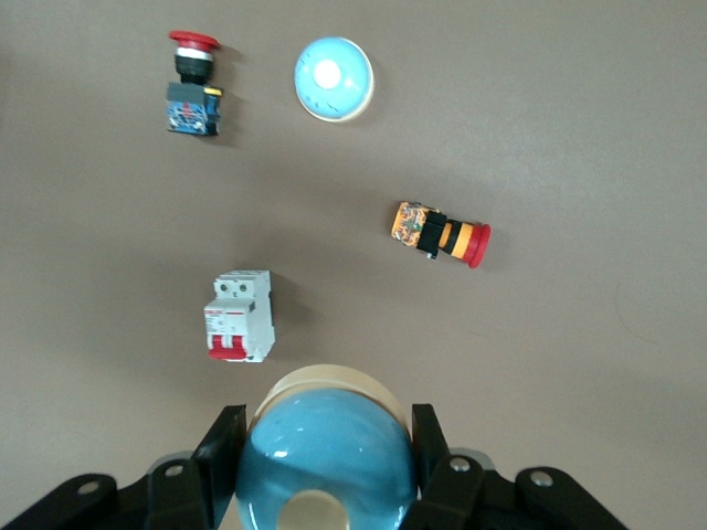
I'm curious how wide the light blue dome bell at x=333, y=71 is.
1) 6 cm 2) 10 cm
1) 6 cm
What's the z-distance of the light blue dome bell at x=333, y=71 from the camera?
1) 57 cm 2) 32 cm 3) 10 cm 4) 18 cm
2) 32 cm
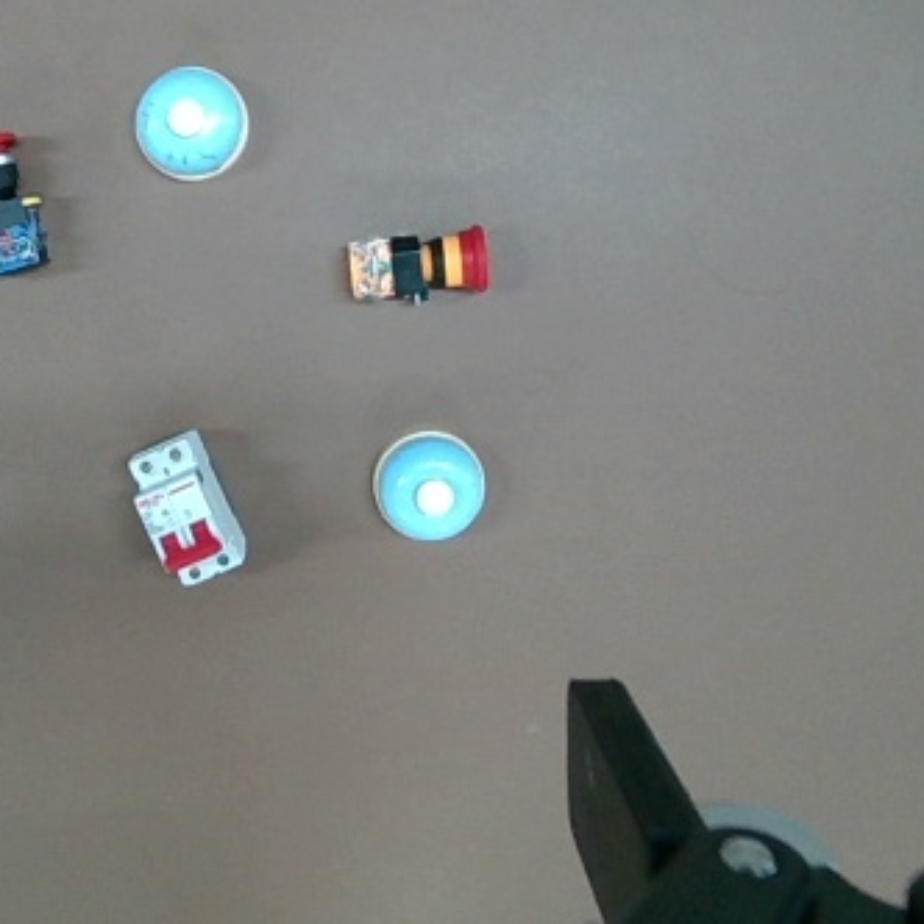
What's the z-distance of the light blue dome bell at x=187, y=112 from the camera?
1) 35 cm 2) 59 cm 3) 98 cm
2) 59 cm
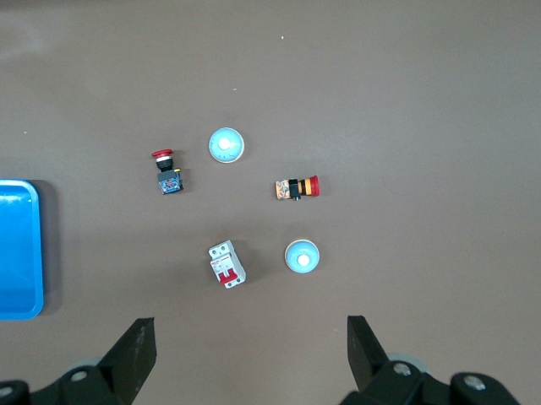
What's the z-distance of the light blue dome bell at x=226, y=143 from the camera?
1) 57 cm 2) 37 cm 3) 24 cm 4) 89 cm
1) 57 cm
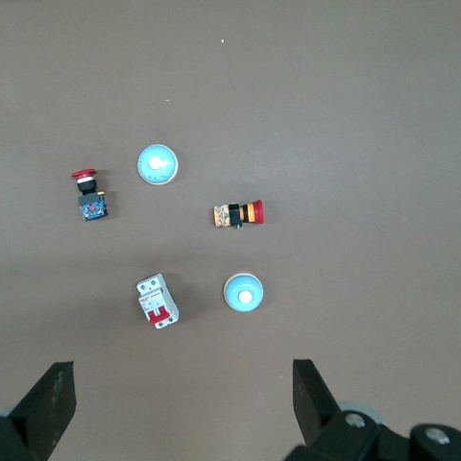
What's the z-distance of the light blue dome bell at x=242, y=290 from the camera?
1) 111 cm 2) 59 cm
2) 59 cm
